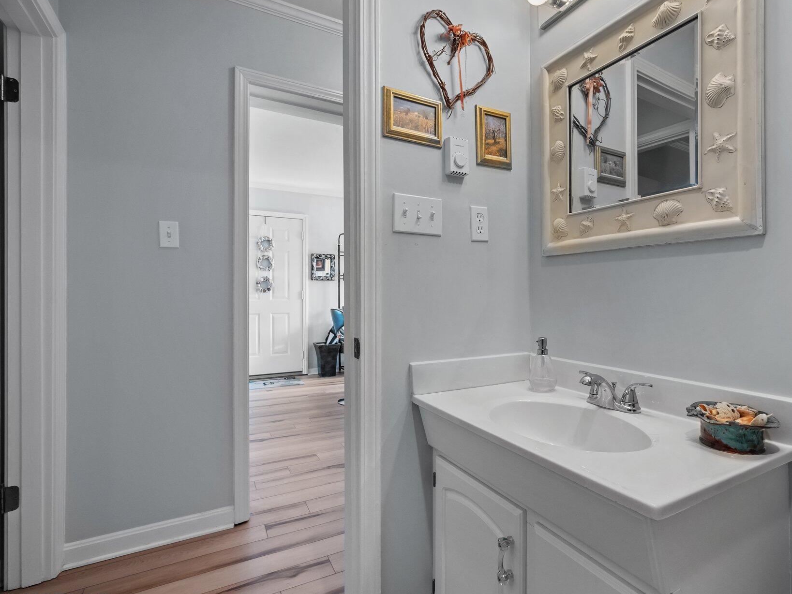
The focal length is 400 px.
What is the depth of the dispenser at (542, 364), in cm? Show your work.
Edge pixels: (542, 337), (542, 392)
Real span ≈ 17.7 cm
Span in pixels = 392 - 337 = 55 px
Depth = focal length * real span / span in pixels = 400 * 17.7 / 55 = 128.7 cm
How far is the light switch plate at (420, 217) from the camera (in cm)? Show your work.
Edge pixels: (393, 214), (441, 214)
Real span ≈ 14.7 cm
Span in pixels = 441 - 393 = 48 px
Depth = focal length * real span / span in pixels = 400 * 14.7 / 48 = 122.5 cm
